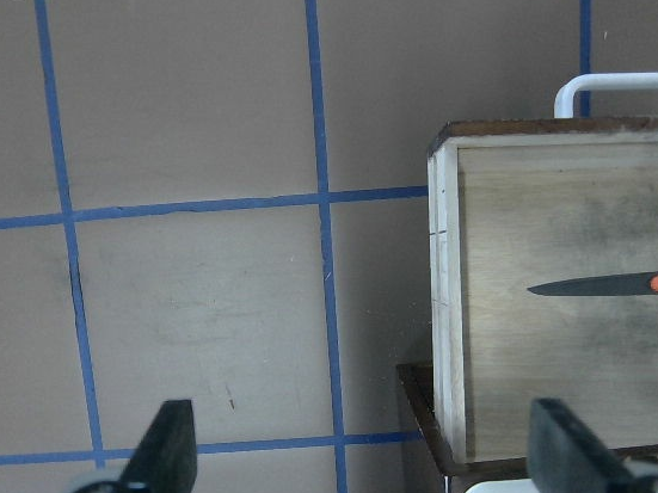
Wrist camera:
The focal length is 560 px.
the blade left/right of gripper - Right.
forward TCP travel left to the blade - 22.1 cm.
